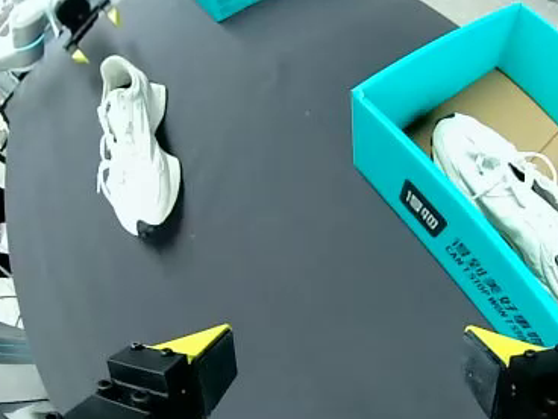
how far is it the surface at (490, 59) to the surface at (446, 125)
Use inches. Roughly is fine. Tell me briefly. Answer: A string stretched from the surface at (490, 59) to the surface at (446, 125) would measure 7 inches.
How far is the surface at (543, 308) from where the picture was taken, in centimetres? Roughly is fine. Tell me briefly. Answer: The range from the camera to the surface at (543, 308) is 17 centimetres.
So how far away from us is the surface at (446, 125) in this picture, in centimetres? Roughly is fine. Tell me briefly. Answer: The surface at (446, 125) lies at roughly 31 centimetres from the camera.
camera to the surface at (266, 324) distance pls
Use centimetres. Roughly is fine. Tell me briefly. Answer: The z-distance from the camera to the surface at (266, 324) is 35 centimetres.
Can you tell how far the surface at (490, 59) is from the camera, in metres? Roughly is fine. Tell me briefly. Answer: Along the camera's viewing axis, the surface at (490, 59) is 0.35 metres out.
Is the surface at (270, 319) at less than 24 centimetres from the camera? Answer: Nope.
